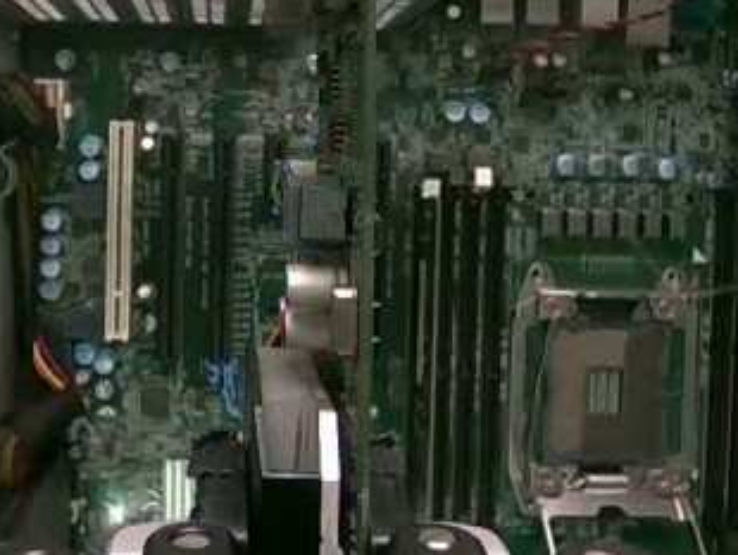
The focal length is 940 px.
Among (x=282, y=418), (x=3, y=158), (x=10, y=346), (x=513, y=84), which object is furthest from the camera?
(x=513, y=84)

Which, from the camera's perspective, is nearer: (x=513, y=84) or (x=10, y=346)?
(x=10, y=346)

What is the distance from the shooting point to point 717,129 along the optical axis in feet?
1.30

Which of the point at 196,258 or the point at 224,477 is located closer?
the point at 224,477

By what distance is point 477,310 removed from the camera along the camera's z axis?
0.39 metres

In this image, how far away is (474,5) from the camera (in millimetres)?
372

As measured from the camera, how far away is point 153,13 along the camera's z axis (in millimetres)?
328

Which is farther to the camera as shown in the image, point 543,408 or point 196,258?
point 543,408

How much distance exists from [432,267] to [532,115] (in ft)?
0.24

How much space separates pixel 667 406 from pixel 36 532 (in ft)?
0.83

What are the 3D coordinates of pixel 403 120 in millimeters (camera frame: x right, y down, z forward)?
(13, -63, 378)

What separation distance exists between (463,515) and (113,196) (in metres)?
0.19

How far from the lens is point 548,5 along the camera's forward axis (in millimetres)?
365

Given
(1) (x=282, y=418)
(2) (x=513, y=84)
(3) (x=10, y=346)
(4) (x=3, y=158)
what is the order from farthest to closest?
(2) (x=513, y=84) → (3) (x=10, y=346) → (4) (x=3, y=158) → (1) (x=282, y=418)

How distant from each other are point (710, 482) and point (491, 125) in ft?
0.56

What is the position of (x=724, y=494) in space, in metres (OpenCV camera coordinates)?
(0.143, 0.087, 0.412)

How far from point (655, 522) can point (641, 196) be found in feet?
0.43

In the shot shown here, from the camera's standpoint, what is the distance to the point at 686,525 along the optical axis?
1.328 ft

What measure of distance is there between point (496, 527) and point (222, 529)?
29.7cm

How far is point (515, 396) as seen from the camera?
0.40 metres

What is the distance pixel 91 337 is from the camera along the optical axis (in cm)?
36.4

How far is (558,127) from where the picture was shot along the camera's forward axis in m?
0.39

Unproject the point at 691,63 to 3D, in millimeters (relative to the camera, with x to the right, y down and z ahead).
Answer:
(130, -88, 393)
